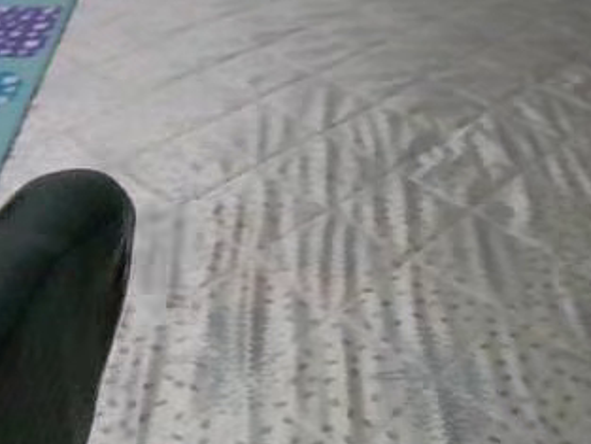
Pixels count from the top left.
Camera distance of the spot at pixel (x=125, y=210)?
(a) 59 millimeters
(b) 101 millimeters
(b) 101 millimeters
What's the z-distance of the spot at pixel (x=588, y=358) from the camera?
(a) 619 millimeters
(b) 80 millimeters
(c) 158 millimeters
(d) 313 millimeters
(a) 619 millimeters
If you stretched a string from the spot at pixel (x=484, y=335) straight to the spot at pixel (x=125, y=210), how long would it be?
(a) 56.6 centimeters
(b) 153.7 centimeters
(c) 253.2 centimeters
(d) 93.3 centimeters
(a) 56.6 centimeters
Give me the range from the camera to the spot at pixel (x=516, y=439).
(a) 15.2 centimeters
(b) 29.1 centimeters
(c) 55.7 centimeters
(c) 55.7 centimeters
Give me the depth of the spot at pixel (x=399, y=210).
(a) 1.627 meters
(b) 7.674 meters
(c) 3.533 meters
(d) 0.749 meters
(d) 0.749 meters
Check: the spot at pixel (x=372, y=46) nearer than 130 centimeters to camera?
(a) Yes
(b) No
(a) Yes
